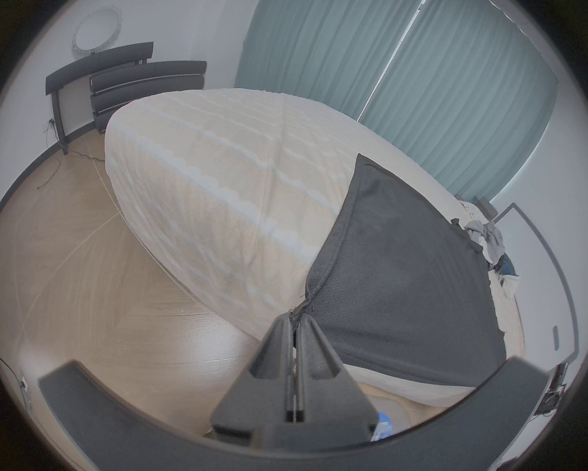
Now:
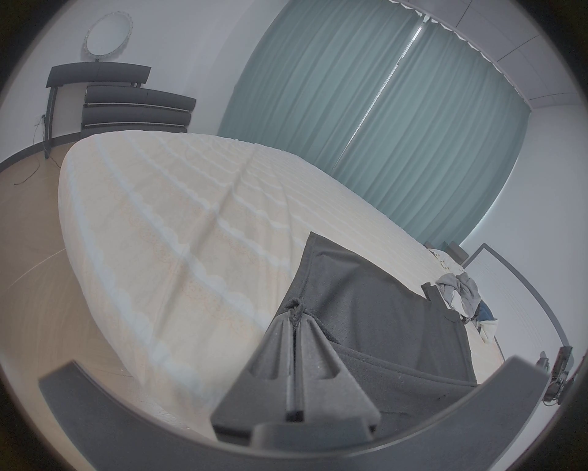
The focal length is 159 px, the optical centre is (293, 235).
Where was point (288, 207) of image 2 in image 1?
[331, 142]
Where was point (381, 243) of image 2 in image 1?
[413, 181]
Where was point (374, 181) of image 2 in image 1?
[404, 128]
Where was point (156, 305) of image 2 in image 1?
[260, 195]
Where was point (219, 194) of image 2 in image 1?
[275, 130]
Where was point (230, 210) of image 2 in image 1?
[289, 141]
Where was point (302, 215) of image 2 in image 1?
[344, 149]
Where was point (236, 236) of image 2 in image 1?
[301, 158]
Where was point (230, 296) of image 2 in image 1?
[311, 192]
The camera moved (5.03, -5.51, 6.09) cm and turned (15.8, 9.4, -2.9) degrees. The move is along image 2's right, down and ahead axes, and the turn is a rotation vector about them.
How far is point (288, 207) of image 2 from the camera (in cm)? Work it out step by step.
In image 1: (331, 142)
Lens distortion: too large to triangulate
Estimated depth ≈ 34.4 cm
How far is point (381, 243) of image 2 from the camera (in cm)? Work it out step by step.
In image 1: (413, 181)
Lens distortion: too large to triangulate
Estimated depth ≈ 49.7 cm
